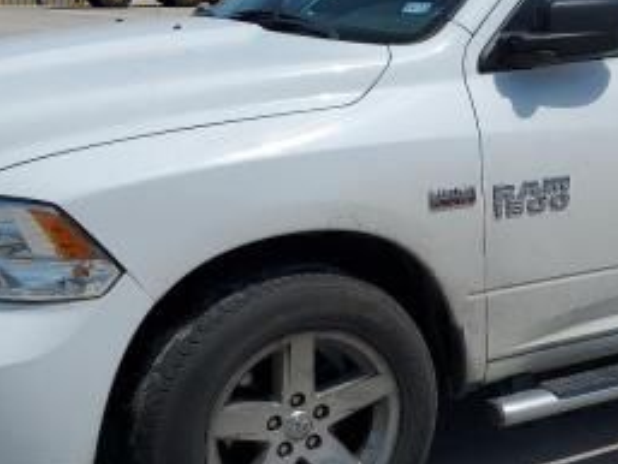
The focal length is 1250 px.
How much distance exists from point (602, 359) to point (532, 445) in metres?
0.40

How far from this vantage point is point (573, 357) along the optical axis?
3908mm

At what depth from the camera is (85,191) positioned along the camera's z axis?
3087 millimetres

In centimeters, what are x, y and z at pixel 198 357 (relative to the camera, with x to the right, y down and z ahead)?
(-27, 32, 322)

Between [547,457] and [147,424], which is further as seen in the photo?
[547,457]

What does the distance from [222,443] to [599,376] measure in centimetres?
121

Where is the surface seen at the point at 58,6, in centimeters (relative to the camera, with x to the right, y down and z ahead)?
(-771, -705, 4103)

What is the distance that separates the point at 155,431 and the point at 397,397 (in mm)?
723

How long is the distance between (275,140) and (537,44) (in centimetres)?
82

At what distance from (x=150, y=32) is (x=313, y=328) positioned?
1.26 m

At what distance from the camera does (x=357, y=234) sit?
346 centimetres

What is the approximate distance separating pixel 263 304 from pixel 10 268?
62cm

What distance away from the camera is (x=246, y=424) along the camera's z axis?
340 centimetres

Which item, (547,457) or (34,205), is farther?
(547,457)

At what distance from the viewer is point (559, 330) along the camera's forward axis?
3.83 metres

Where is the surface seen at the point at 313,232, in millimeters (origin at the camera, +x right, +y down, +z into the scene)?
(14, 0, 3360)

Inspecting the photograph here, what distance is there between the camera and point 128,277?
3.14 metres

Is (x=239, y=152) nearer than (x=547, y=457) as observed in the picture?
Yes

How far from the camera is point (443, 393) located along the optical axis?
429 centimetres

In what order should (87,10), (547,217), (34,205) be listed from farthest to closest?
1. (87,10)
2. (547,217)
3. (34,205)

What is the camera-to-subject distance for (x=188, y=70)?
3.50 metres

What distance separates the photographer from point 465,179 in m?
3.51

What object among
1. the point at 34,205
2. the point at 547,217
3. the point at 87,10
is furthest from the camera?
the point at 87,10
